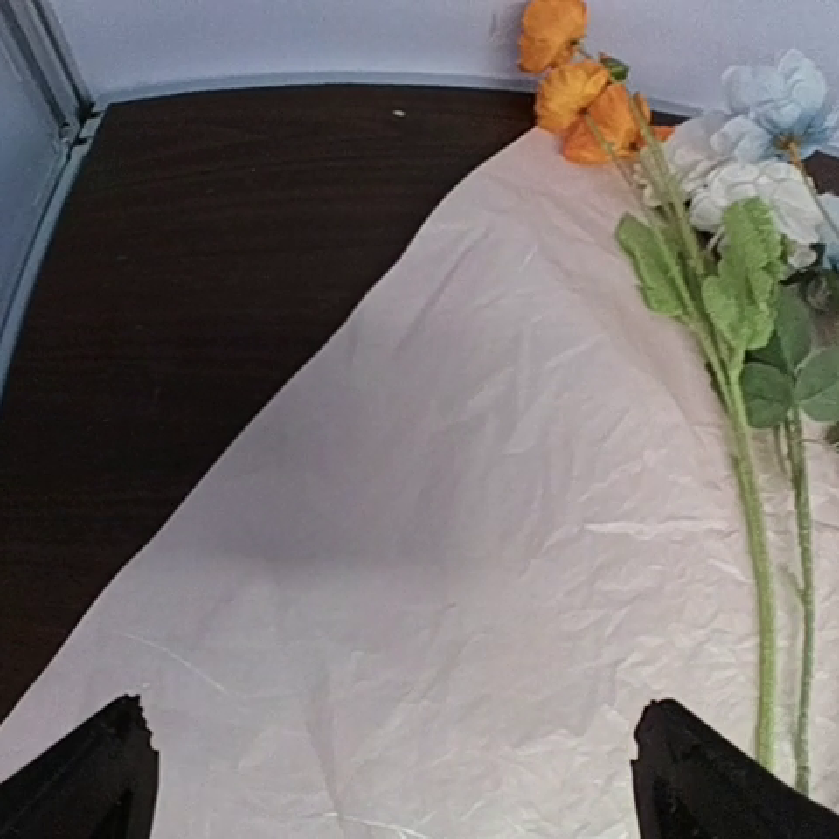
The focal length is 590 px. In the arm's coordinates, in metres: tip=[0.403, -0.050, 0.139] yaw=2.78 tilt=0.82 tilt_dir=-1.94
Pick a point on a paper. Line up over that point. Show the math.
Paper: pixel (411, 619)
Going straight down, the gripper lands at: (390, 704)
Offset right in the image: about 0.008 m
Offset up in the image: about 0.033 m
Image right, in the arm's axes = (cos(yaw), sin(yaw)) = (cos(2.78), sin(2.78)) = (-0.935, 0.354)
Image up, in the arm's axes = (-sin(yaw), cos(yaw)) = (-0.354, -0.935)
Move = offset right * image right + offset up * image up = 0.008 * (-0.935, 0.354) + 0.033 * (-0.354, -0.935) = (-0.019, -0.028) m
New position = tip + move = (0.403, -0.050) + (-0.019, -0.028) = (0.384, -0.078) m
Distance to move = sqrt((-0.019)^2 + (-0.028)^2) = 0.034 m
Lined up already (within 0.02 m)? 0.034 >= 0.02, so no
